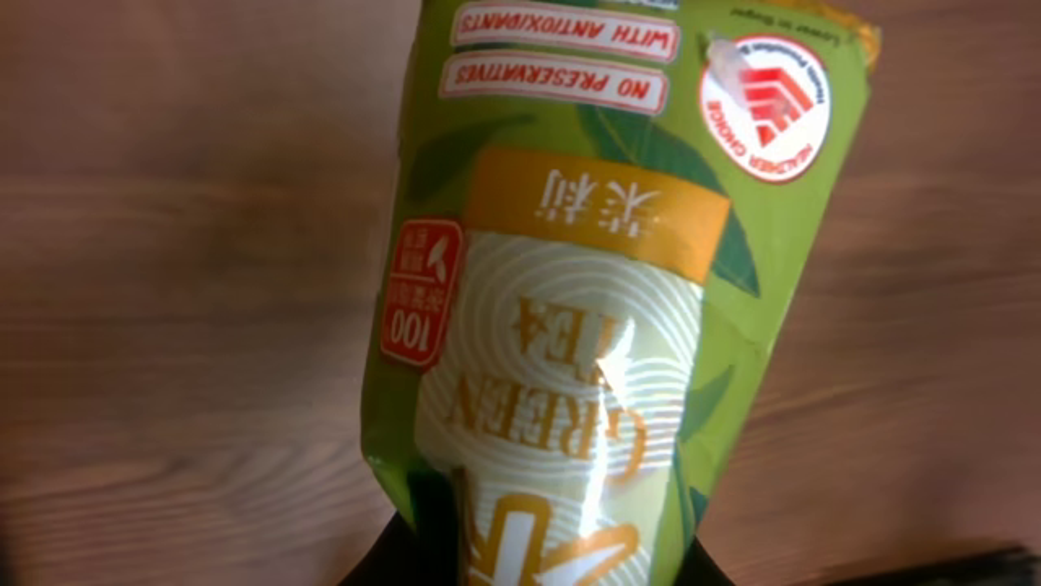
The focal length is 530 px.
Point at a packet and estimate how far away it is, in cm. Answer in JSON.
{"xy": [627, 129], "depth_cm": 6.2}
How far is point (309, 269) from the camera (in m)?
0.298
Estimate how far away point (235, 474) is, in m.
0.322
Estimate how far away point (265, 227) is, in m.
0.286
